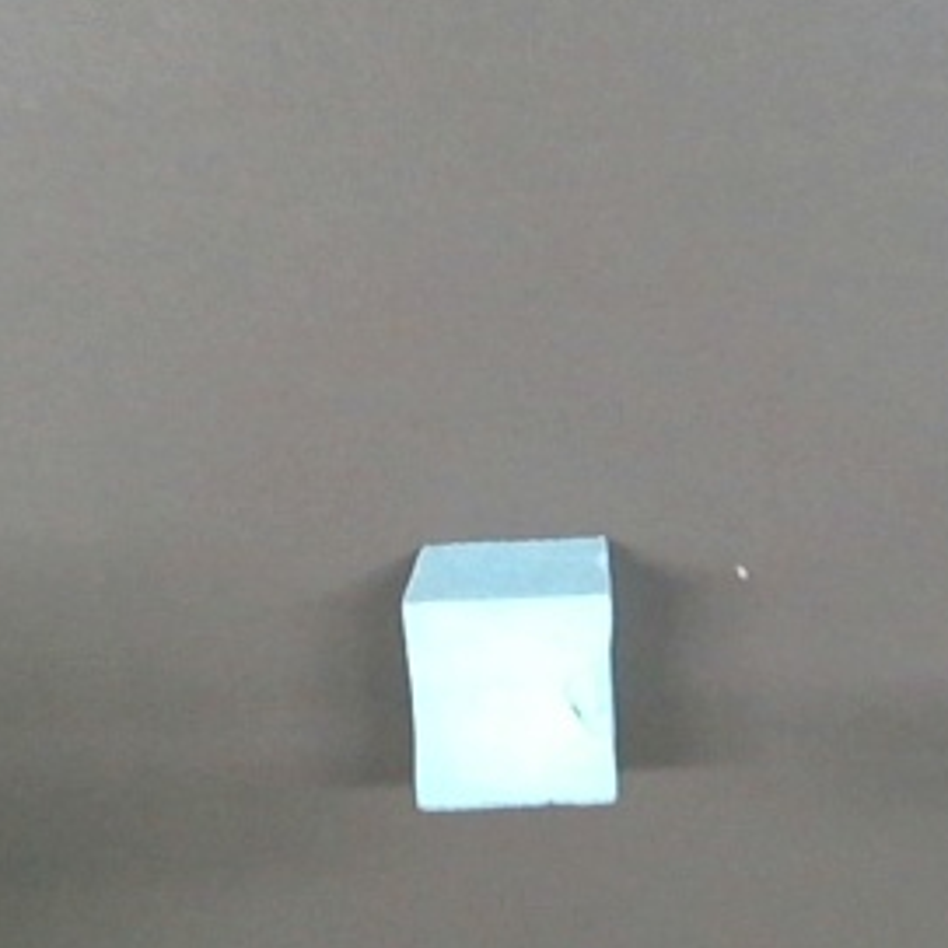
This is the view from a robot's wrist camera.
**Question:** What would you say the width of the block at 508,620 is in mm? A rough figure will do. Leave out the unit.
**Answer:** 55

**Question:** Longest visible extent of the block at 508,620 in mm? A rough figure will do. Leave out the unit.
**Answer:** 78

